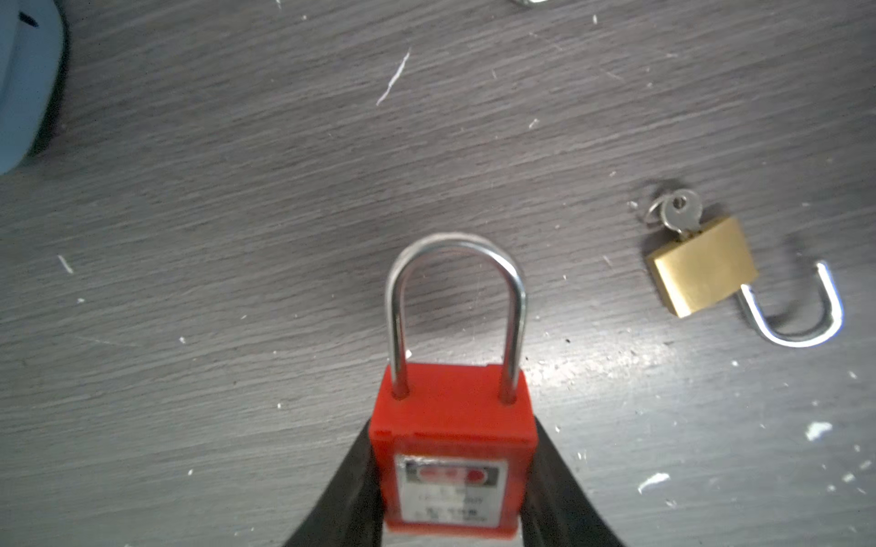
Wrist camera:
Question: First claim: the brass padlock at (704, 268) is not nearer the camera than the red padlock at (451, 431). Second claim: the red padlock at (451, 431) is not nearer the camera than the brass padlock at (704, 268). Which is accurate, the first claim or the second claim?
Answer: the first claim

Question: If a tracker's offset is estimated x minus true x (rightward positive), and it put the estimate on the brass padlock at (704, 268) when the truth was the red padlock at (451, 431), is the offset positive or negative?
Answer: positive

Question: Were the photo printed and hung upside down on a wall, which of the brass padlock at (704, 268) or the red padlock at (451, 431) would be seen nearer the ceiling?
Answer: the red padlock

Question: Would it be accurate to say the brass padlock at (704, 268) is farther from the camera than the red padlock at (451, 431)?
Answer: yes

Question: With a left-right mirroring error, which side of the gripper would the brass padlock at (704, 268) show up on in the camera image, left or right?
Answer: left

